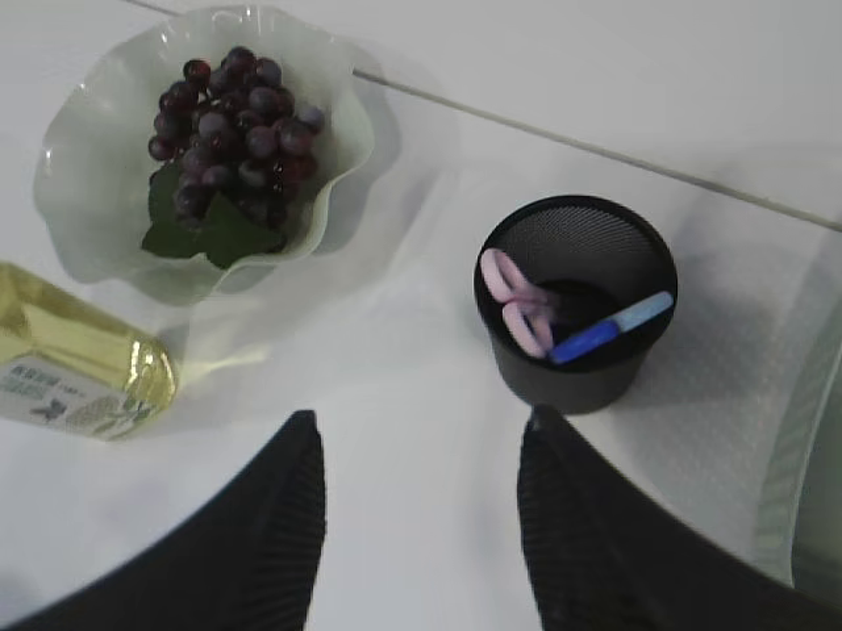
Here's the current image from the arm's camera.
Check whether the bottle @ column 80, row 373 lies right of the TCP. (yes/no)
No.

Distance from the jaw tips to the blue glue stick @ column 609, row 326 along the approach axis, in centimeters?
Approximately 12 cm.

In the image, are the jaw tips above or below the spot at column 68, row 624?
The jaw tips appear above the spot at column 68, row 624 in the image.

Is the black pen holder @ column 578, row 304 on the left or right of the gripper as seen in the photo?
I'd say right.

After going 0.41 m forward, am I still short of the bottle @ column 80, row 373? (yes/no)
No.

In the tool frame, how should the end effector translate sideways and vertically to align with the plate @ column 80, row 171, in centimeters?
The alignment correction needed for the plate @ column 80, row 171 in gripper coordinates is 22 cm left and 3 cm down.

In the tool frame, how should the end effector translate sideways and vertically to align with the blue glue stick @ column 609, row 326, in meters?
To line the gripper up with the blue glue stick @ column 609, row 326 in its own frame, it should move 0.08 m right and 0.04 m down.

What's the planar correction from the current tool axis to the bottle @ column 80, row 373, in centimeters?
The alignment correction needed for the bottle @ column 80, row 373 in the end effector's frame is 16 cm left and 10 cm down.

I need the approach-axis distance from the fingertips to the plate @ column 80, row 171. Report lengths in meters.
0.33 m along the approach axis.

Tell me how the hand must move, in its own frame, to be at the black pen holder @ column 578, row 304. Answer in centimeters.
The gripper should go 9 cm right, 8 cm down and 22 cm forward.

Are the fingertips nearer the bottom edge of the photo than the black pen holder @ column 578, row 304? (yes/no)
Yes.

